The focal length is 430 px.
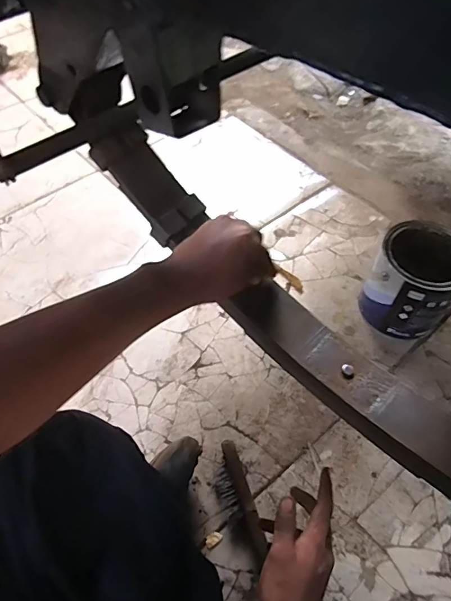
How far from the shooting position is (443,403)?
71.5 cm

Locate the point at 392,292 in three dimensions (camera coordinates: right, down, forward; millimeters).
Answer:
(271, -12, 709)

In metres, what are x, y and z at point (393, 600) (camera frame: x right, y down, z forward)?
(0.222, 0.396, 0.549)

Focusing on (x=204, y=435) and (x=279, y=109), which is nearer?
(x=204, y=435)

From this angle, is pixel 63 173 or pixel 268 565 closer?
pixel 268 565

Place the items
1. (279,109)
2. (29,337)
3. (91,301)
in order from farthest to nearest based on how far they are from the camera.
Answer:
(279,109)
(91,301)
(29,337)

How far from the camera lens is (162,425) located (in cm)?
69.5

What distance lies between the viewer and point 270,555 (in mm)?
438

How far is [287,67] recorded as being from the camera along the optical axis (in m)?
1.328

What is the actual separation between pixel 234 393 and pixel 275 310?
26.5cm

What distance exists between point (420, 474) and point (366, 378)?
0.370 feet

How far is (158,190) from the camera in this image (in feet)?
1.739

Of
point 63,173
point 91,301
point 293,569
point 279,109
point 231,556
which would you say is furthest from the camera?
point 279,109

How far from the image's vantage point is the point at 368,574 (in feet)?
1.864

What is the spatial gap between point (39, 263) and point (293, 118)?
74.2 centimetres

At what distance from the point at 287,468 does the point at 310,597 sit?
0.240 metres

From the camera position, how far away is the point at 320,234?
0.939 meters

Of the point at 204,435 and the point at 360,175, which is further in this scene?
the point at 360,175

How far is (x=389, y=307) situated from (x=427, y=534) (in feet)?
1.131

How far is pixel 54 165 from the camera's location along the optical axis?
3.380 feet

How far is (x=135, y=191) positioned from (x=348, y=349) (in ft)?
1.016

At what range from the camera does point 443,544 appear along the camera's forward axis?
0.591m

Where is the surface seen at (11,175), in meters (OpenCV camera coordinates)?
(-0.228, -0.133, 0.469)
